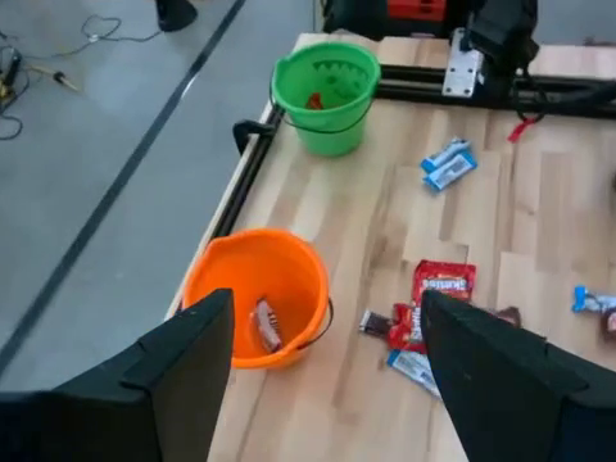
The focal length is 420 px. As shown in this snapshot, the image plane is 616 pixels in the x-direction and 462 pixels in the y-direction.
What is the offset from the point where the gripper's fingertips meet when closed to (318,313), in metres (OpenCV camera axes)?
(0.006, 0.068, 0.334)

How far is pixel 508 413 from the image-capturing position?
0.072m

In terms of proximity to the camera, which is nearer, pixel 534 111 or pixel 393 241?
pixel 393 241

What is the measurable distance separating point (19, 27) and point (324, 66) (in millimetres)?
3165

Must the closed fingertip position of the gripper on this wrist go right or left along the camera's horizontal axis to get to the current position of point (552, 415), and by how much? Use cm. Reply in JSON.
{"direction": "right", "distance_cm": 3.0}

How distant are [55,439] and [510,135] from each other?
2.553 feet

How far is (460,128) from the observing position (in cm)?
72.6

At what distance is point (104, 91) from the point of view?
2.334 meters

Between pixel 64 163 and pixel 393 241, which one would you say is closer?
pixel 393 241

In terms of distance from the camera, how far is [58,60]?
2563 millimetres

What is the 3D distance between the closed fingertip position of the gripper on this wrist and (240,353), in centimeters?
45.7

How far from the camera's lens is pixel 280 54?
7.423 ft

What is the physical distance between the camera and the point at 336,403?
1.706ft

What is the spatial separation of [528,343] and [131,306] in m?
1.696

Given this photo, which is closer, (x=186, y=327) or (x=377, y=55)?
(x=186, y=327)

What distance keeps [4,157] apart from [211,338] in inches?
105.14

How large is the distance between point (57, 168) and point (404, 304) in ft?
6.878

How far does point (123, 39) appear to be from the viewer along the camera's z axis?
2592 mm

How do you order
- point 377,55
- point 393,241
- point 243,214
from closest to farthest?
point 393,241 → point 243,214 → point 377,55

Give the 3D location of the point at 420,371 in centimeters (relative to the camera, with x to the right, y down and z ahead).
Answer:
(13.7, 17.3, 51.4)

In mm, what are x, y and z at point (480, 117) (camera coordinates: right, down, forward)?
(299, -197, 734)

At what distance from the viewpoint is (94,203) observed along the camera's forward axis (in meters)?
1.900

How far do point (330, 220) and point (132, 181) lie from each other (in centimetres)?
154.9

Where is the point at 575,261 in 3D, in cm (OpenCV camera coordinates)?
(36.3, 4.1, 57.5)

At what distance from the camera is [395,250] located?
2.037 ft

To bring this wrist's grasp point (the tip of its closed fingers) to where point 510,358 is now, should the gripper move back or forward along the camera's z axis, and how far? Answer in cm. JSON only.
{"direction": "back", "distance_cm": 3.9}

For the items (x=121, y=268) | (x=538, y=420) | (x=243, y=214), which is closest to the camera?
(x=538, y=420)
